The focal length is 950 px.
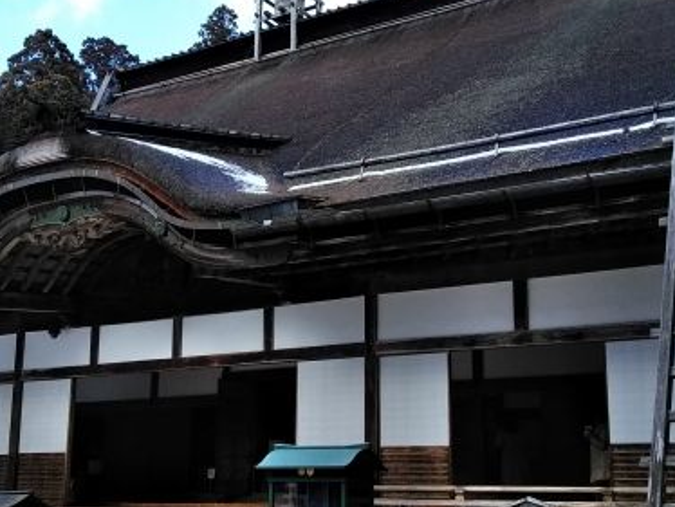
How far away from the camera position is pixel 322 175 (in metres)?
13.5

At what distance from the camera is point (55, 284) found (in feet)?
50.3

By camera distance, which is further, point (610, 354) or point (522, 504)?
point (610, 354)

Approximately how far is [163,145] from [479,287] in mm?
5084

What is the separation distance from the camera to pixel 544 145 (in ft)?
38.6

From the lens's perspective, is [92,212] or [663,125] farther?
[92,212]

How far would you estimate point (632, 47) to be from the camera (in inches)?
565

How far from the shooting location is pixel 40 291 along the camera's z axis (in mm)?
15289

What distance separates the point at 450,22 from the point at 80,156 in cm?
976

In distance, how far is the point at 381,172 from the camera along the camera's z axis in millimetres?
12866

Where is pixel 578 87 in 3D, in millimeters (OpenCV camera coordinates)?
(3374, -2335, 13544)

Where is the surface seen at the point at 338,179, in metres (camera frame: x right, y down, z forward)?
(0.00, -1.03, 13.23)

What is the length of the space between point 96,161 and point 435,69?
7148mm

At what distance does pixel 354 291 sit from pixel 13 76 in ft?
93.9

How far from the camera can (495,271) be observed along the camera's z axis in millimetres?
12298

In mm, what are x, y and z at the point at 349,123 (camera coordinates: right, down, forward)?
(185, -2181, 15954)

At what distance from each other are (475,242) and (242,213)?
2.92 m

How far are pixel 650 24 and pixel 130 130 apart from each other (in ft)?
27.2

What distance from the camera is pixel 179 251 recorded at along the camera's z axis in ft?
39.9

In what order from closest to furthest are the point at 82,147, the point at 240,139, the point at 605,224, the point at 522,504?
the point at 522,504 → the point at 605,224 → the point at 82,147 → the point at 240,139

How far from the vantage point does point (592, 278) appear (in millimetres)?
11571

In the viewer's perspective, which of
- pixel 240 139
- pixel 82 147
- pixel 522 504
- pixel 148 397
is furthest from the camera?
pixel 148 397

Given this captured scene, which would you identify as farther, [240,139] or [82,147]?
[240,139]
